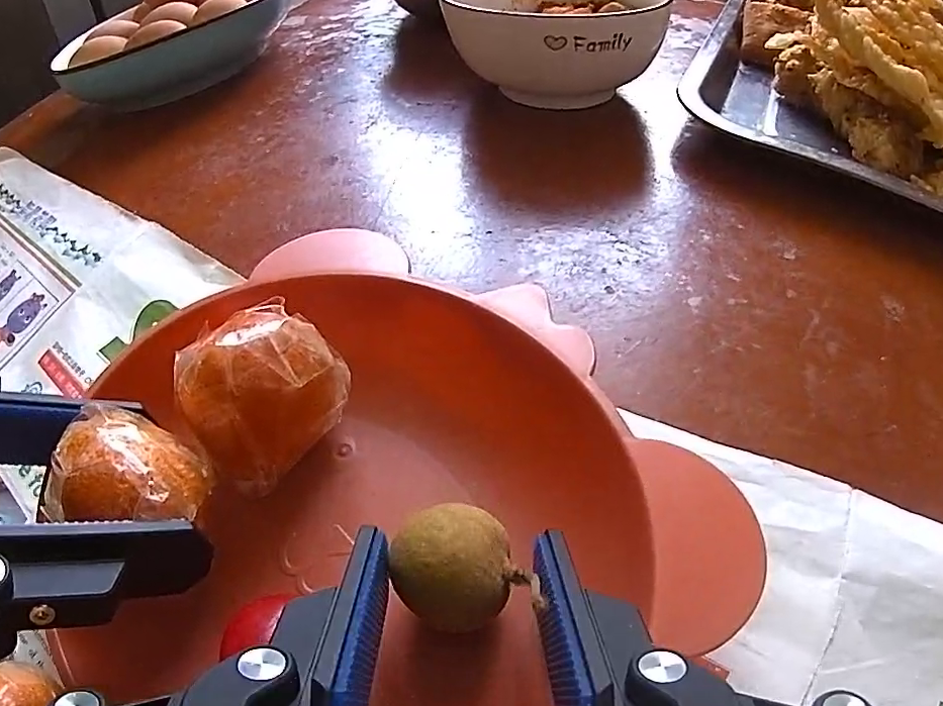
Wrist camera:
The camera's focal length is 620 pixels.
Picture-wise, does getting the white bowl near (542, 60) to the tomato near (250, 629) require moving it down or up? down
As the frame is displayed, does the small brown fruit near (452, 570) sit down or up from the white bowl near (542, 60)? down
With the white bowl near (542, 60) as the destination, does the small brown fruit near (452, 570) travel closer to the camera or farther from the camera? farther
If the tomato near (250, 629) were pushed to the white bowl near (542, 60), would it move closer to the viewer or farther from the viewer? farther
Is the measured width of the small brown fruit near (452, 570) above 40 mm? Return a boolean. false
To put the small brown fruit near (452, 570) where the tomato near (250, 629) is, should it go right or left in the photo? left
